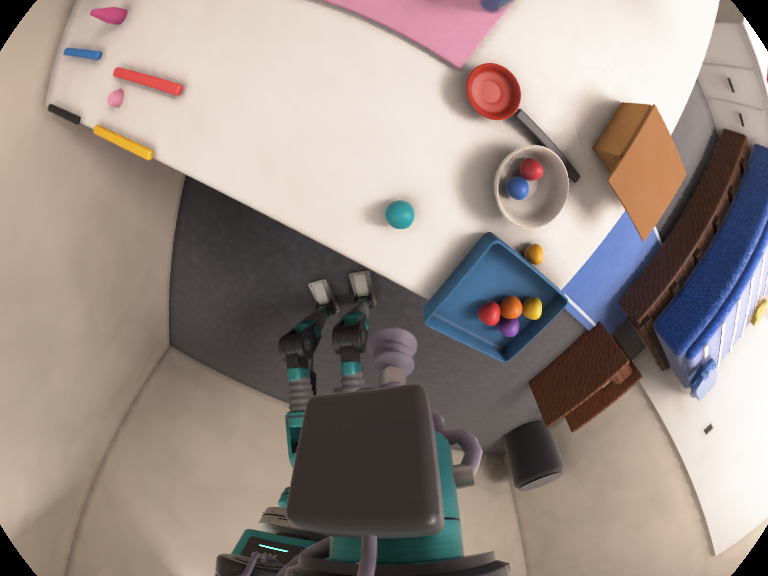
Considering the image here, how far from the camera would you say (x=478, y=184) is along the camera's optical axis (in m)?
0.294

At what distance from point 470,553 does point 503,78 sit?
2.780m

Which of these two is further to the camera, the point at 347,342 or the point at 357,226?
the point at 347,342

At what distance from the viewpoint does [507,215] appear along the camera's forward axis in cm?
27.8

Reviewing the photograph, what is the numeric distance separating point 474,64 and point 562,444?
3032mm

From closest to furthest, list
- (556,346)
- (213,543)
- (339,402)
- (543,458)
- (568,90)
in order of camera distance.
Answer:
1. (339,402)
2. (568,90)
3. (213,543)
4. (556,346)
5. (543,458)

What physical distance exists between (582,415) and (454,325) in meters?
1.963

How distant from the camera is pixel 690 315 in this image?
0.749 meters

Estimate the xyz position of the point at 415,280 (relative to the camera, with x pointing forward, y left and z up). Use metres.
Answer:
(0.367, -0.043, 0.010)

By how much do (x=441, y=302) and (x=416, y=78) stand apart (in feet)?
0.891

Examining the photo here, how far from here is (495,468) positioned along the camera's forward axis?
2.340 metres

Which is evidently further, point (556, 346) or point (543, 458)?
point (543, 458)

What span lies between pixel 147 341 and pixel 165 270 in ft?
1.555

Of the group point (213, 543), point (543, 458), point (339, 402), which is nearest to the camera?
point (339, 402)

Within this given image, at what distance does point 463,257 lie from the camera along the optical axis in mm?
347

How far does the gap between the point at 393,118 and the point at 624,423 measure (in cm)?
281.5

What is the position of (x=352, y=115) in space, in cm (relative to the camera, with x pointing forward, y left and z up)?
(25.3, 3.4, 18.7)

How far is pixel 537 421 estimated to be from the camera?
205.0 centimetres

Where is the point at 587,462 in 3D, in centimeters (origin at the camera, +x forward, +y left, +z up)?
(163.2, -187.0, -160.3)

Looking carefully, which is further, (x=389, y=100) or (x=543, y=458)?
(x=543, y=458)

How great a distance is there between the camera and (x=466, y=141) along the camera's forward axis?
0.874ft

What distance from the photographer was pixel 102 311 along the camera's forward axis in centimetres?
67.4

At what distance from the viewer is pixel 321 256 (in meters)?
1.188
